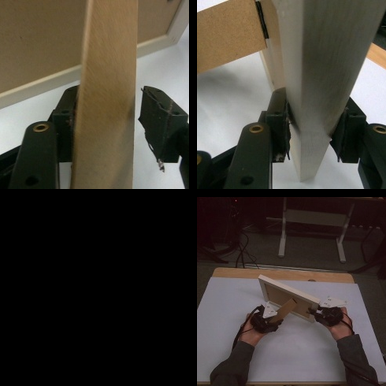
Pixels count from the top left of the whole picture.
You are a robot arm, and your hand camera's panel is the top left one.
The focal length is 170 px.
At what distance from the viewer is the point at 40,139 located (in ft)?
0.21

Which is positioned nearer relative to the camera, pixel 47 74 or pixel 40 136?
pixel 40 136

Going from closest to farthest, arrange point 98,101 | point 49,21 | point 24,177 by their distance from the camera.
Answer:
point 24,177
point 98,101
point 49,21

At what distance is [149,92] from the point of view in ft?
0.29

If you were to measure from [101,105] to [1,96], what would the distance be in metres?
0.15

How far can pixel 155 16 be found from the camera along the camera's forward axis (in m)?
0.18

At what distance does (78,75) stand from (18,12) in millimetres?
94

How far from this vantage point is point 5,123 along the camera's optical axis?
18.7 centimetres

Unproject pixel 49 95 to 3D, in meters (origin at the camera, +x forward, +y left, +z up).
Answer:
(0.200, 0.053, -0.001)

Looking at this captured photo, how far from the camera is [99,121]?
74 mm

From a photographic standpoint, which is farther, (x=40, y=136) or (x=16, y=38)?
(x=16, y=38)

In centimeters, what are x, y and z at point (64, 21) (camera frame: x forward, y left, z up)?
(13.8, 2.4, 5.9)

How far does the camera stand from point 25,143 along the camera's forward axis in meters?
0.06

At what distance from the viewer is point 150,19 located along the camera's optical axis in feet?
0.58

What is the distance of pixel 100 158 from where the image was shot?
0.236ft

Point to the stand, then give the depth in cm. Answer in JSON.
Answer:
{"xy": [107, 98], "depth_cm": 7.8}

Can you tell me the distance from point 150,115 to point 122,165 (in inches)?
1.12
